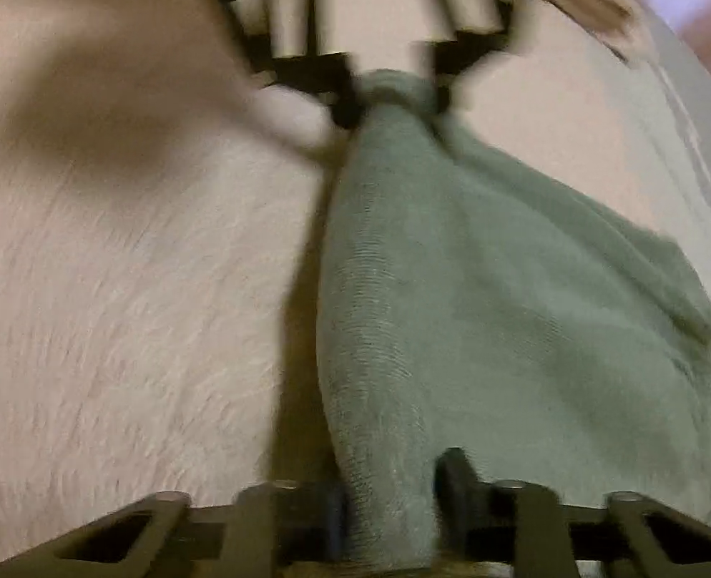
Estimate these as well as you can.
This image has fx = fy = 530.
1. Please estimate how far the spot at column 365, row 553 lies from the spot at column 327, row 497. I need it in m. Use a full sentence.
In the real scene, the spot at column 365, row 553 and the spot at column 327, row 497 are separated by 0.014 m, point to point.
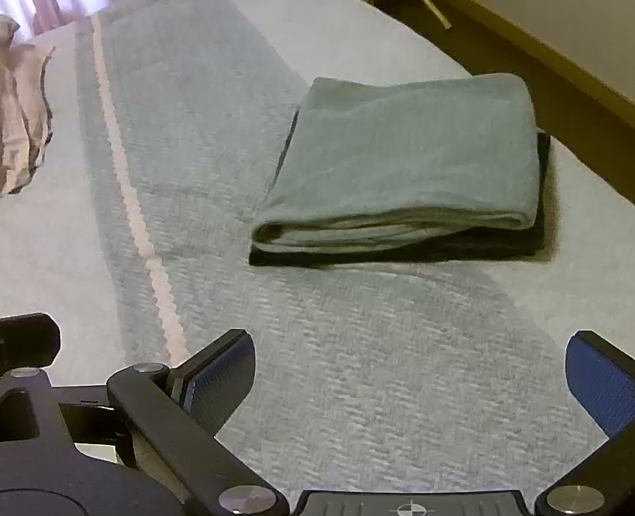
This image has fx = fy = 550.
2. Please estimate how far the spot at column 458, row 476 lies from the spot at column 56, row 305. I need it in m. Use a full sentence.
In the real scene, the spot at column 458, row 476 and the spot at column 56, row 305 are separated by 0.553 m, point to point.
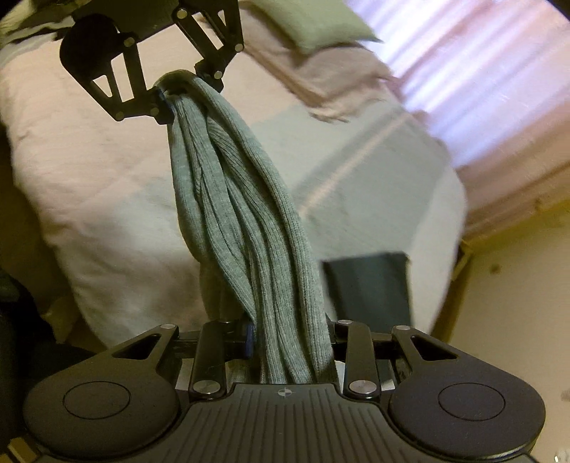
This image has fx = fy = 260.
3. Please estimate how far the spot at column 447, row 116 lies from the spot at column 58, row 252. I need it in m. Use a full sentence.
In the real scene, the spot at column 447, row 116 and the spot at column 58, row 252 are separated by 2.060 m, point to point.
